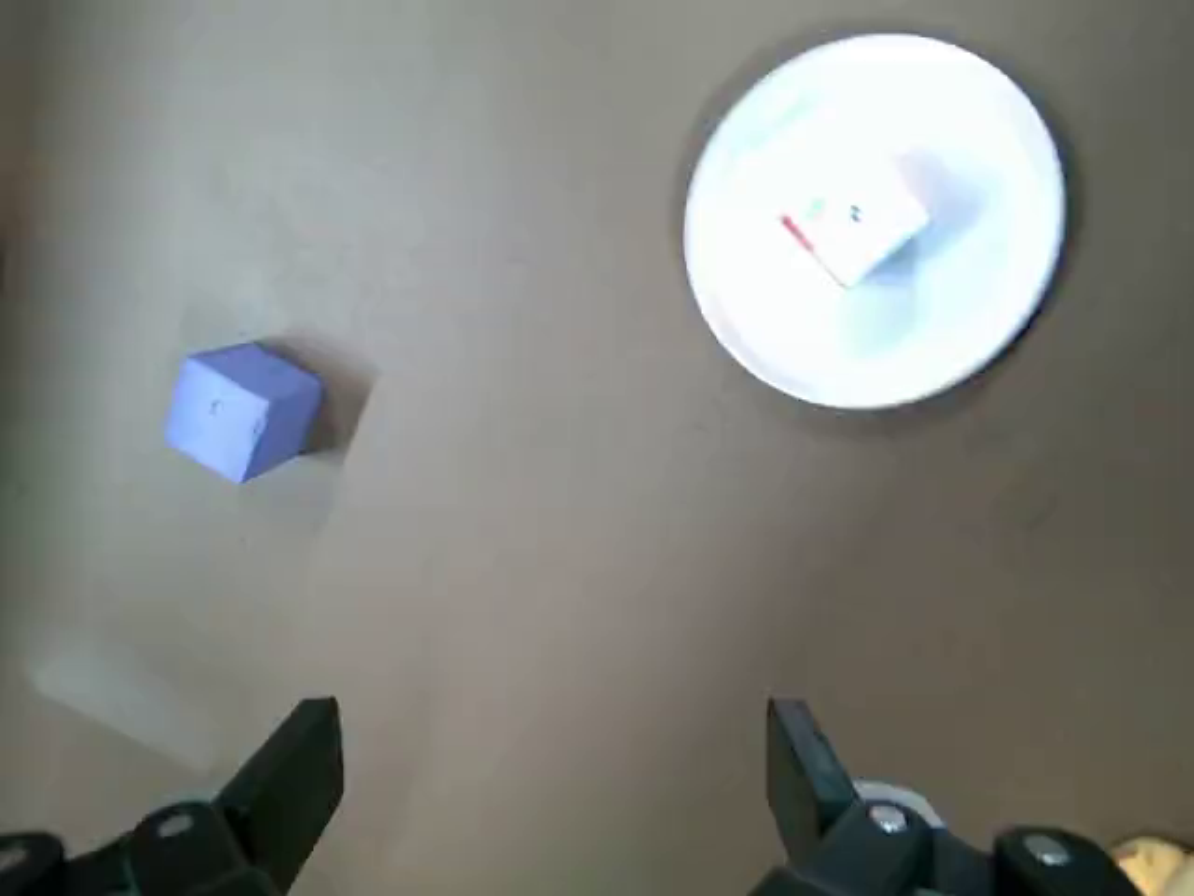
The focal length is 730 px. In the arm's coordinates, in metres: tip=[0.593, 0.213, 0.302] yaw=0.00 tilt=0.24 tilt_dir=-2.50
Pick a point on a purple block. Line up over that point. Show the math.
Purple block: at (243, 409)
Going straight down, the gripper lands at: (679, 418)
Offset right in the picture ≈ -0.253 m
Offset up in the picture ≈ 0.010 m
Picture right, in the arm's axes = (cos(yaw), sin(yaw)) = (cos(0.00), sin(0.00)) = (1.000, 0.000)
Picture up, in the arm's axes = (-sin(yaw), cos(yaw)) = (0.000, 1.000)
Move = offset right × picture right + offset up × picture up = -0.253 × (1.000, 0.000) + 0.010 × (0.000, 1.000) = (-0.253, 0.010) m
Target = tip + move = (0.593, 0.213) + (-0.253, 0.010) = (0.340, 0.223) m
Distance to move = √((-0.253)² + 0.010²) = 0.253 m
Lined up before the move (within 0.02 m)? 0.253 ≥ 0.02, so no
